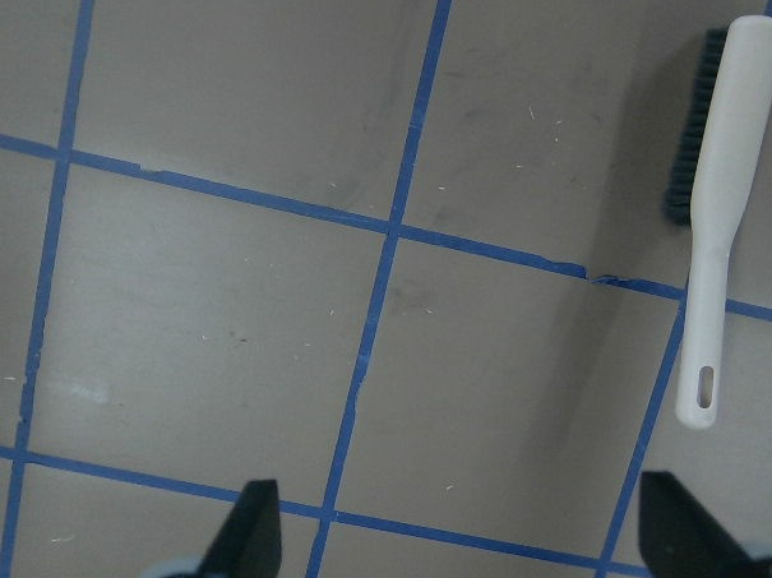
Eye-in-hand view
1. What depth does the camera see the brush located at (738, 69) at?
38.5 centimetres.
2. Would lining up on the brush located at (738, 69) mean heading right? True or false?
True.
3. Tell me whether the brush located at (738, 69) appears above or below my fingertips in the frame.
Above.
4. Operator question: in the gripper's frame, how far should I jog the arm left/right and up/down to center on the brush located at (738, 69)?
Right 19.9 centimetres; up 16.8 centimetres.
